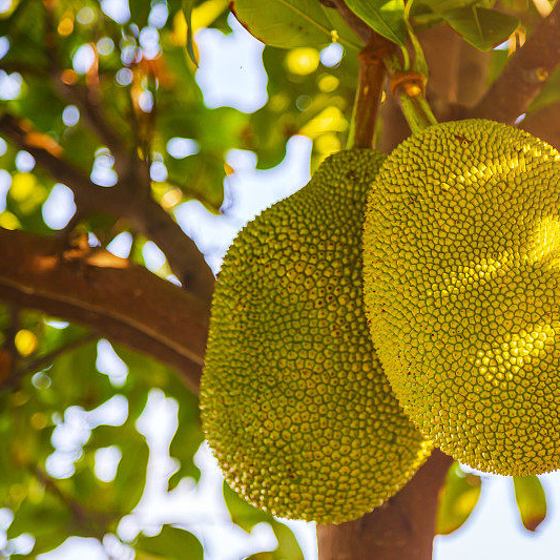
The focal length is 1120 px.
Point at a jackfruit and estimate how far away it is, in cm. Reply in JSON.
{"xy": [305, 360], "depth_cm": 95.3}
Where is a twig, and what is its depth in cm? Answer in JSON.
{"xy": [369, 91], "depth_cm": 109.4}
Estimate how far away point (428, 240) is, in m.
0.898
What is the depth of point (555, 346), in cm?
85.9
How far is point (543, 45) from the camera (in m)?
1.069
